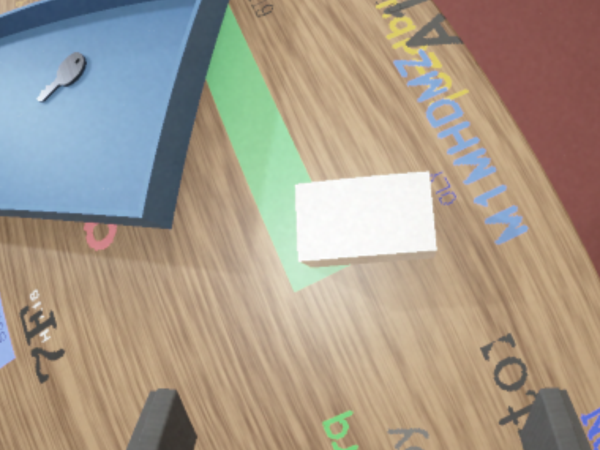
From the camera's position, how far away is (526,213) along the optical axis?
189 mm

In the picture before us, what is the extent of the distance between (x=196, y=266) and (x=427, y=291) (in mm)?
111

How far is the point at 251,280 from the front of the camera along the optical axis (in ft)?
0.703

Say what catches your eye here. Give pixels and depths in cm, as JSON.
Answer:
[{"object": "block", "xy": [365, 220], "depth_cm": 18.4}, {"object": "tray", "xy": [82, 119], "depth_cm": 26.2}, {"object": "key", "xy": [65, 75], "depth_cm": 27.1}]

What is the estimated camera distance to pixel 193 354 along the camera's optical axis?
0.703 ft

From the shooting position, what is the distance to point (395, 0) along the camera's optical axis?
0.229m

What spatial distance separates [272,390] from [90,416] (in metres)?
0.111

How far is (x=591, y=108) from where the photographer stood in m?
0.810

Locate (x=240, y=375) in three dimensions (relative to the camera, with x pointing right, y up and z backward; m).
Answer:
(-0.029, -0.069, -0.206)

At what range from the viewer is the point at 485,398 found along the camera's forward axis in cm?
17.6

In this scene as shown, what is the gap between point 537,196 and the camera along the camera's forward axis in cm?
18.9

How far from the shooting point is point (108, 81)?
0.263 m

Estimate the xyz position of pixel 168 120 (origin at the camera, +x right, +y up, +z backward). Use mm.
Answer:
(-65, 51, -217)
